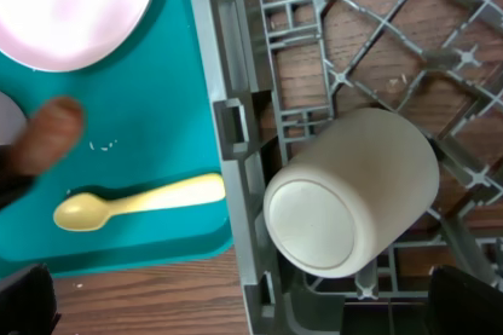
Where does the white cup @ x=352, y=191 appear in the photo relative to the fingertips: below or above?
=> In the photo, the white cup @ x=352, y=191 is above the fingertips.
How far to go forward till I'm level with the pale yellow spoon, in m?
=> Roughly 0.204 m.
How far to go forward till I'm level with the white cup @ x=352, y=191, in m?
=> Roughly 0.068 m.
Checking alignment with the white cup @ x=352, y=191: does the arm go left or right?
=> Confirmed: right.
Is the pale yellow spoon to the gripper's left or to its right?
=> I'm going with left.
